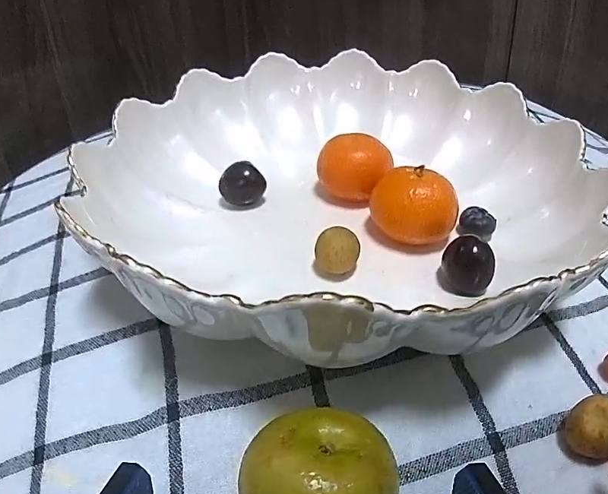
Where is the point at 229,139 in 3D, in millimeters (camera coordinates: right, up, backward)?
(-51, 75, -314)

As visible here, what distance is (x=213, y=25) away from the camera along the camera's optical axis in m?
0.609

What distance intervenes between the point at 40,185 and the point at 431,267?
0.305m

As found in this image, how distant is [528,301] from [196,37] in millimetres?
592

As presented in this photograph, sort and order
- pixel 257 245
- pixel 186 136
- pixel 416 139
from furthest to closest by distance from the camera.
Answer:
1. pixel 416 139
2. pixel 186 136
3. pixel 257 245

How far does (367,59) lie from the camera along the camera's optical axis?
34.2 cm

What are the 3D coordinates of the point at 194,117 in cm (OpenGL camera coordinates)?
(-7.2, 9.0, -30.4)

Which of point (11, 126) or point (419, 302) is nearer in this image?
point (419, 302)

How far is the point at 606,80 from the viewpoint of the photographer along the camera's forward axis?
450 mm

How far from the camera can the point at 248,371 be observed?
0.191 m

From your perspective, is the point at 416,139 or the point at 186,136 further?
the point at 416,139

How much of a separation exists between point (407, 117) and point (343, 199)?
0.104 metres

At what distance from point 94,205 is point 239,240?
82mm

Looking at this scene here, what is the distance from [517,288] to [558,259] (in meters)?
0.091

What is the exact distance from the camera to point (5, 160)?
1.312ft

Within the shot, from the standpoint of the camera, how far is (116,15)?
0.464m

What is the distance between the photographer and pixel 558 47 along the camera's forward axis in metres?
0.463

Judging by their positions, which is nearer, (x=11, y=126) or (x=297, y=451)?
(x=297, y=451)

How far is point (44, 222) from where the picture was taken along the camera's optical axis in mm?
292

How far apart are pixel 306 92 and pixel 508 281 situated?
206 mm

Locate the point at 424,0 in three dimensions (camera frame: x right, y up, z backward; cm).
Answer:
(14.7, 32.0, -52.1)

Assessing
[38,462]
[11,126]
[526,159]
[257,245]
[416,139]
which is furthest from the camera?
[11,126]

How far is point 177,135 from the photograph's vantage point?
29.3 centimetres
